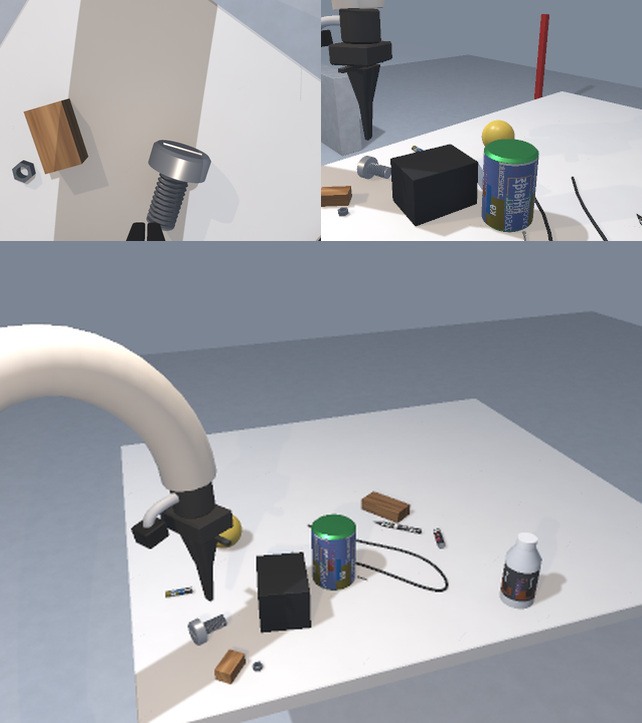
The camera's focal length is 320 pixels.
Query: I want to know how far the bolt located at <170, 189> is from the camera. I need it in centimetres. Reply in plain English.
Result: Its depth is about 19.9cm.
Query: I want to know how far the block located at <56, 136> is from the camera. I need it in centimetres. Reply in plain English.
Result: Looks like 20.3cm.
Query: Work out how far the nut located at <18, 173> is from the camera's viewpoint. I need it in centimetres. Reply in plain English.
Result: It's roughly 22.3cm from the lens.
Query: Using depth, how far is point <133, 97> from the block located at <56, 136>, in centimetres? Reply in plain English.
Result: Just about 5.6cm.
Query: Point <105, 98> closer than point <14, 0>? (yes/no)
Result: yes
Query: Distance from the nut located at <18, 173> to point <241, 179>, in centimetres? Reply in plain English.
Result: approx 15.6cm
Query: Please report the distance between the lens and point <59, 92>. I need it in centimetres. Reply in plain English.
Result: I'd estimate 21.8cm.
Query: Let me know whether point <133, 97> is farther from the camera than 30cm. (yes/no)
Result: no
